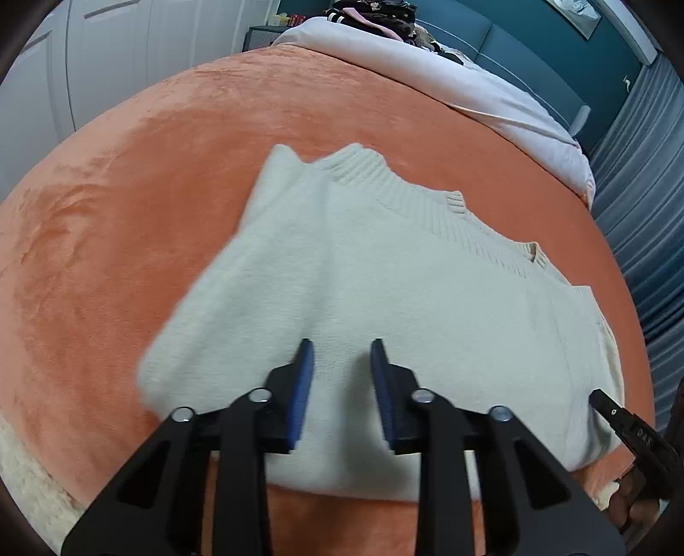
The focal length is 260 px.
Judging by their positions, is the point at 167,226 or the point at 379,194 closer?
the point at 167,226

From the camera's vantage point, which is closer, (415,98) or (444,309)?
(444,309)

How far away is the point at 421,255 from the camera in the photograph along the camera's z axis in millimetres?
174

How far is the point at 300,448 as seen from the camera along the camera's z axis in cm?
9.6

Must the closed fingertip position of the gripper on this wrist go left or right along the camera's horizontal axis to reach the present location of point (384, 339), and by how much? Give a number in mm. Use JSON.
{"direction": "right", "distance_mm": 22}

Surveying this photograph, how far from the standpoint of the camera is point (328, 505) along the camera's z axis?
94 millimetres

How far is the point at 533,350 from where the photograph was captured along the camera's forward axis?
0.551 ft

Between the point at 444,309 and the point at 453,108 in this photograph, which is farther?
the point at 453,108

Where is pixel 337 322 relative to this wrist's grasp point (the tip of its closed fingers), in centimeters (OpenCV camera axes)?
(-0.2, -1.3, 0.0)

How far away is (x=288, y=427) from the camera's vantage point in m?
0.07

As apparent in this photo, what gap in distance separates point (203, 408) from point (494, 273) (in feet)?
0.74

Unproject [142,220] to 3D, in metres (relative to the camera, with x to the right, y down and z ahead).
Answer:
(-0.138, -0.042, 0.142)

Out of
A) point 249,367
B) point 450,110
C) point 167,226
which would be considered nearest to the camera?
point 249,367

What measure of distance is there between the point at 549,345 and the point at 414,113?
504 mm

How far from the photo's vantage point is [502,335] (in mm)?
162

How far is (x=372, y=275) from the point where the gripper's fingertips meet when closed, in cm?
4.7

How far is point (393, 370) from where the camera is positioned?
0.09 meters

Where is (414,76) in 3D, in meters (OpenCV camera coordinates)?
(0.232, -0.646, 0.630)

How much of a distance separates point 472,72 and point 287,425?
1.09 metres

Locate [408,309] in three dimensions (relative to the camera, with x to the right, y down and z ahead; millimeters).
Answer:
(38, 17, 147)

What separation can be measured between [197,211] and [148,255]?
4.9cm

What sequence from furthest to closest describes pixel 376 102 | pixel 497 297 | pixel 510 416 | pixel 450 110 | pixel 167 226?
pixel 450 110 → pixel 376 102 → pixel 497 297 → pixel 167 226 → pixel 510 416

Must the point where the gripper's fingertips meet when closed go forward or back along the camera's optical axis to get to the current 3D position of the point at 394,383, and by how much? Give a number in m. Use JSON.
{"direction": "back", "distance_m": 0.045}

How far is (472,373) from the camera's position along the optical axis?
137mm

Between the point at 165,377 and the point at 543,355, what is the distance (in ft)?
0.86

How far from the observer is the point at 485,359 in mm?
146

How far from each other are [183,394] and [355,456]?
8.0cm
